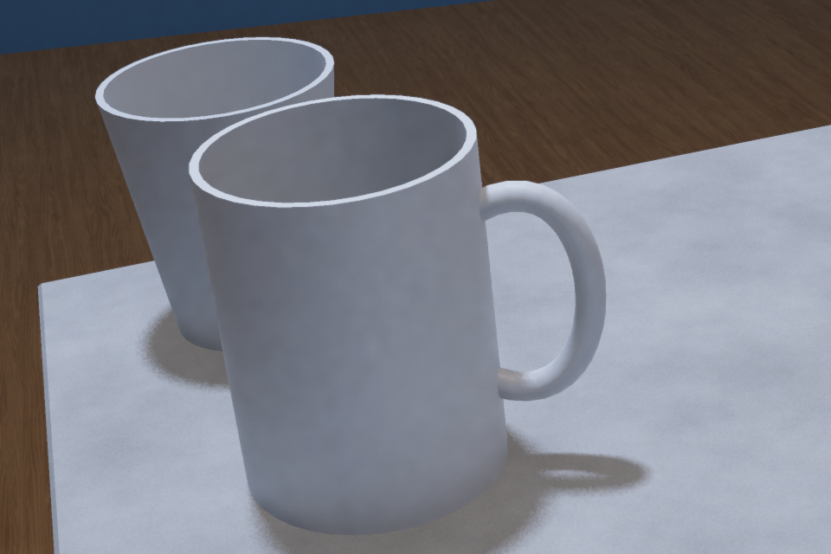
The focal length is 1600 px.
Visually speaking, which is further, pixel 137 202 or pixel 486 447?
pixel 137 202

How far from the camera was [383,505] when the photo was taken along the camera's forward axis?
50.4 cm

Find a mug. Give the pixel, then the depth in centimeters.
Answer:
(371, 307), 47.3 centimeters

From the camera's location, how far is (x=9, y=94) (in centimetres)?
342.3

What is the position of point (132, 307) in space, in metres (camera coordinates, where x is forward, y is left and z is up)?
(0.673, 0.119, -0.013)

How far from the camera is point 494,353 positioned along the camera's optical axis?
519mm

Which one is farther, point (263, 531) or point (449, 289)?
point (263, 531)

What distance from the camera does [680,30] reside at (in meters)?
3.310

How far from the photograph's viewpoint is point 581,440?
0.544 m

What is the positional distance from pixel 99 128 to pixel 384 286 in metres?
2.784

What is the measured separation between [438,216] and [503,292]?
17.9 cm

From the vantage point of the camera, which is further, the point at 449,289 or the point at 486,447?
the point at 486,447

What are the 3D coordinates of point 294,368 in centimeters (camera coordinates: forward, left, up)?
(48.5, 3.7, -2.8)

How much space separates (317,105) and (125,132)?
89mm

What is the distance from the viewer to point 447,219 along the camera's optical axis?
0.477 m

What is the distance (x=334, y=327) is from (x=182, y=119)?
0.438 ft

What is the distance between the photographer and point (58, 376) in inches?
24.67

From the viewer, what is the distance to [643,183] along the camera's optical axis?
73.0 centimetres
